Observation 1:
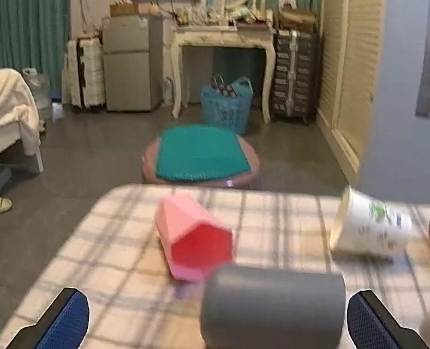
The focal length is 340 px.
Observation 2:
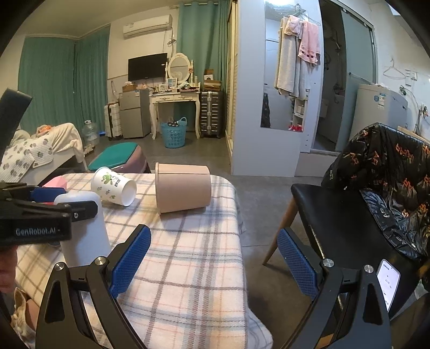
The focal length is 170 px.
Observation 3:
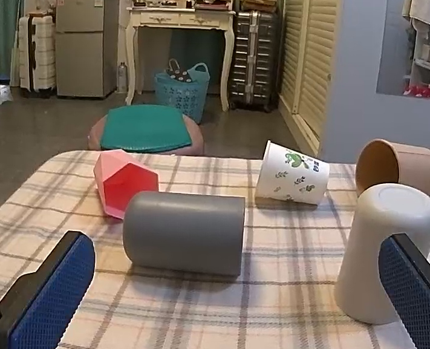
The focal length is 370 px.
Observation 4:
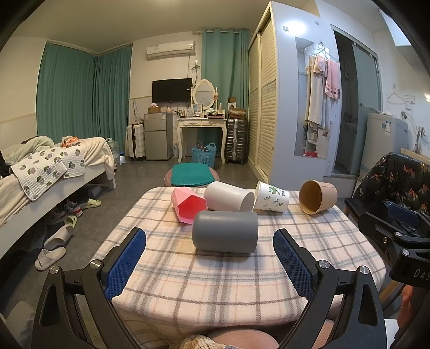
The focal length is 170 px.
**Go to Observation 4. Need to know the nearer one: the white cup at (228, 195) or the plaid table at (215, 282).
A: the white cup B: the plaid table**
B: the plaid table

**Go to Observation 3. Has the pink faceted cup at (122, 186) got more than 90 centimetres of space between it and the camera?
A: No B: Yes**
A: No

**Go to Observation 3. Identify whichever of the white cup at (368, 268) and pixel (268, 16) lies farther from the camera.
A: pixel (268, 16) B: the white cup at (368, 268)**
A: pixel (268, 16)

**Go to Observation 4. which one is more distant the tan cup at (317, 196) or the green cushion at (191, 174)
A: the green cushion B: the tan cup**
A: the green cushion

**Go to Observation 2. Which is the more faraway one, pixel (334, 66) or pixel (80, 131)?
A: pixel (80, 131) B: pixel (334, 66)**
A: pixel (80, 131)

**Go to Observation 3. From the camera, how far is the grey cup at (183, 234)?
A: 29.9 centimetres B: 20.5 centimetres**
A: 29.9 centimetres

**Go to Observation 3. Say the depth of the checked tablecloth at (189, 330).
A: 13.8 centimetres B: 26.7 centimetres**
B: 26.7 centimetres

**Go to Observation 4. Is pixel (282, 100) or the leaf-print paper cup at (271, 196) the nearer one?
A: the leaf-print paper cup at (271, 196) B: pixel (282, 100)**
A: the leaf-print paper cup at (271, 196)

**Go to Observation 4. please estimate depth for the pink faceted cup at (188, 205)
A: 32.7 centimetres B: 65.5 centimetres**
A: 32.7 centimetres

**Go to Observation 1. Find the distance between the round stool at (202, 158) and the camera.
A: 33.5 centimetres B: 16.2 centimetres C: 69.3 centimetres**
C: 69.3 centimetres

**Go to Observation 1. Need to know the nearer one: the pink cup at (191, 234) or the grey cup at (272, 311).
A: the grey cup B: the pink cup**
A: the grey cup

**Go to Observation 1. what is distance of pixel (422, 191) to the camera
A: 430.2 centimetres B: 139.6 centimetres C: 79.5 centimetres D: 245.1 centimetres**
B: 139.6 centimetres

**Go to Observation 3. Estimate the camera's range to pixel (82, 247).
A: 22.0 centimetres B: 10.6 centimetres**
B: 10.6 centimetres

